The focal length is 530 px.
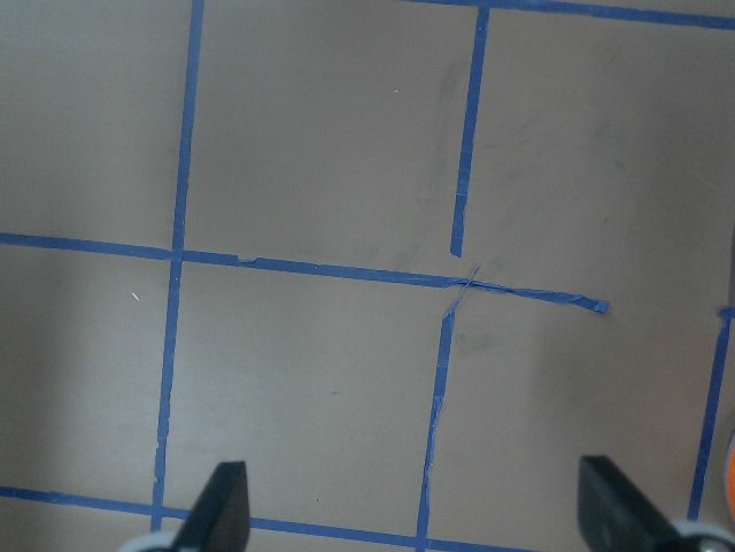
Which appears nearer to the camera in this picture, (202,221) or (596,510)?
(596,510)

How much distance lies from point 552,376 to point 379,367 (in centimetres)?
15.2

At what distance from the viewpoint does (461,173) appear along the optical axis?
0.46m

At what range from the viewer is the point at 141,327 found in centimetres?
47.7

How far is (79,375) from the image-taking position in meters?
0.48

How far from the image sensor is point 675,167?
44.9 centimetres

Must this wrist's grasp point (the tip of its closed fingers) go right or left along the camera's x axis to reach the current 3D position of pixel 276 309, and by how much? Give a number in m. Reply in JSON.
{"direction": "left", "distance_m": 0.094}

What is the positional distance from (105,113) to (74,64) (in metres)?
0.05

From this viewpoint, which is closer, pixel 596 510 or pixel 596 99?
pixel 596 510

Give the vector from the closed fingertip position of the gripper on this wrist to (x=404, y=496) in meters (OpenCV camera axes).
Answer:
(0.020, 0.138, 0.319)

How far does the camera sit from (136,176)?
46.7cm

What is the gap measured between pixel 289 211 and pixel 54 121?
0.729ft

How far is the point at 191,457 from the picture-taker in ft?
1.59

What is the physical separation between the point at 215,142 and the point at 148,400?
239 mm

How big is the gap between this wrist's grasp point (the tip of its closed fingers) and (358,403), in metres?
0.32

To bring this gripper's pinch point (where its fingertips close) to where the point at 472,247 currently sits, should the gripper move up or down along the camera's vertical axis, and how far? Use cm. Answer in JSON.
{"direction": "up", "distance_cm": 8.4}

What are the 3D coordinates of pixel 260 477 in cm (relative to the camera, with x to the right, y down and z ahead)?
(-9.9, 18.1, 48.3)

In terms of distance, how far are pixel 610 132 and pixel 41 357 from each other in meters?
0.54

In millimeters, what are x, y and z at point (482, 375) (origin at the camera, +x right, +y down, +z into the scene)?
(100, 85, 468)

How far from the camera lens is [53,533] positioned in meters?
0.49

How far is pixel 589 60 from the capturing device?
1.458ft

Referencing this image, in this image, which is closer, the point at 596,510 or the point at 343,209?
the point at 596,510

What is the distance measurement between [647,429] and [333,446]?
276 mm

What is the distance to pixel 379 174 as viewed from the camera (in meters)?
0.46

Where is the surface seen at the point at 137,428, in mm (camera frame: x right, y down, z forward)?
(-211, 136, 484)
